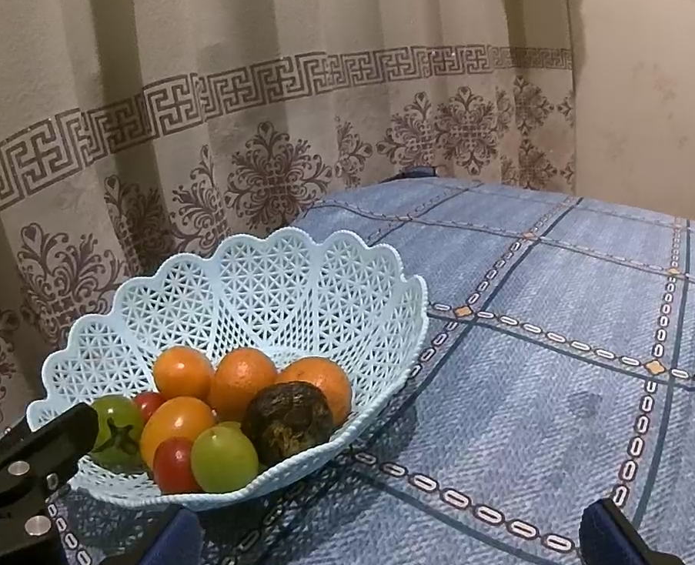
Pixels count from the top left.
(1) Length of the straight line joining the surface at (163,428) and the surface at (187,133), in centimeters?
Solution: Straight line: 27.5 centimeters.
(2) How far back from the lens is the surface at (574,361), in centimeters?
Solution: Somewhere near 24.7 centimeters.
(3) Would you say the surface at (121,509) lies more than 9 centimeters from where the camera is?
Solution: yes
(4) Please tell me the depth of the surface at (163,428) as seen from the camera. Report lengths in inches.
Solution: The surface at (163,428) sits about 8.1 inches away.
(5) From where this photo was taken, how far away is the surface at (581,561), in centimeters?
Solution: Roughly 14.2 centimeters from the viewpoint.
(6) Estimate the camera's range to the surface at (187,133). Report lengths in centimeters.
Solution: Roughly 38.7 centimeters.
